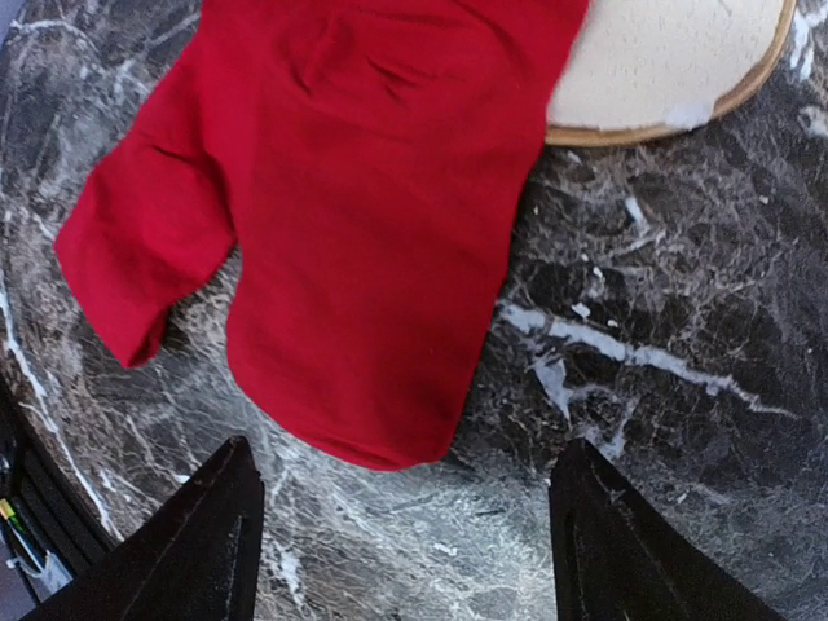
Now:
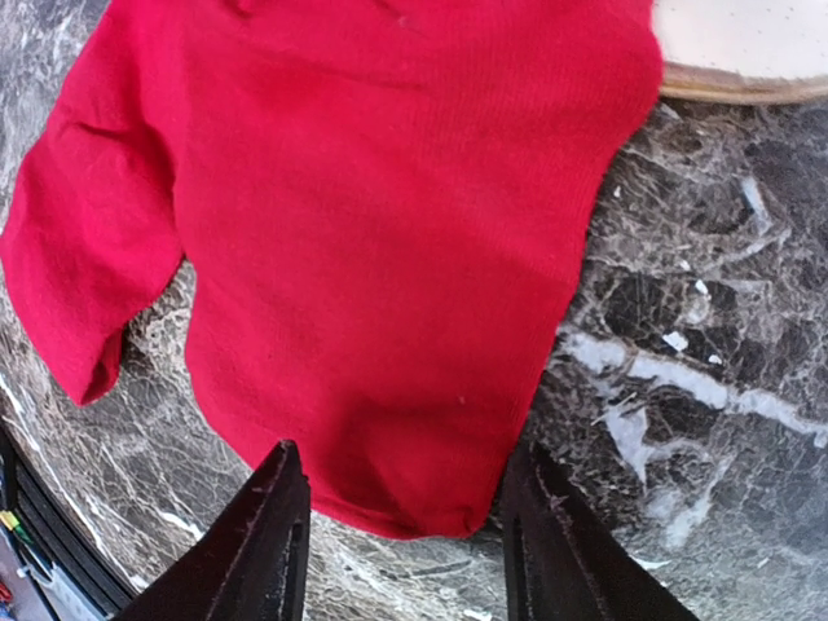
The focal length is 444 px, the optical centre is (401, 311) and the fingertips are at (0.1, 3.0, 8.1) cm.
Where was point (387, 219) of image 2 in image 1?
[384, 227]
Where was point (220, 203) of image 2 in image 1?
[271, 210]
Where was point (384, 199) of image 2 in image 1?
[383, 214]
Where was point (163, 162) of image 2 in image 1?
[220, 182]
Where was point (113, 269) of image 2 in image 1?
[166, 261]
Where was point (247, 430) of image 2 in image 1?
[269, 383]
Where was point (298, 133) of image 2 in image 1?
[328, 169]
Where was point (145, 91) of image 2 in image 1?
[207, 129]
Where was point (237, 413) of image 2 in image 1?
[263, 369]
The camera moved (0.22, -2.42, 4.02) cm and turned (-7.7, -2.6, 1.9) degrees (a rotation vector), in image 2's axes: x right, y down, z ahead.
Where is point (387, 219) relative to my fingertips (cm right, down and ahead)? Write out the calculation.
Match in image 1: (384, 227)
Lens distortion: small
With the camera's turn undone = (384, 227) rotated by (7.7, 2.6, -1.9) degrees = (400, 164)
Parallax in y = 164 − 219 = -55 px
Pixels from centre = 164 − 311 = -147 px
Depth = (focal length × move down − pixels from centre × move ahead) / parallax = (444 × (-2.42) − (-147) × 4.02) / (-55) = (-1074.48 − (-590.94)) / (-55) = -483.54 / (-55) = 8.8 cm
Right of the camera = (x − centre x) × depth / focal length = (387 − 401) × 8.8 / 444 = -0.3 cm
Down from the camera = (y − centre y) × depth / focal length = (219 − 311) × 8.8 / 444 = -1.8 cm
Offset = (right, down, depth) − fingertips = (-0.3, -1.8, 8.8) − (0.1, 3.0, 8.1) = (-0.4, -4.8, 0.7) cm
Between the fingers? no
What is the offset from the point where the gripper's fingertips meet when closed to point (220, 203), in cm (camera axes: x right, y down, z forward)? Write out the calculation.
Match in image 1: (271, 210)
Lens distortion: too large to triangulate
Depth by eye ≈ 8.1 cm
Right of the camera ≈ -3.6 cm
Down from the camera ≈ -2.1 cm
Offset = (right, down, depth) − fingertips = (-3.6, -2.1, 8.1) − (0.1, 3.0, 8.1) = (-3.7, -5.1, 0.0) cm
Between the fingers? no
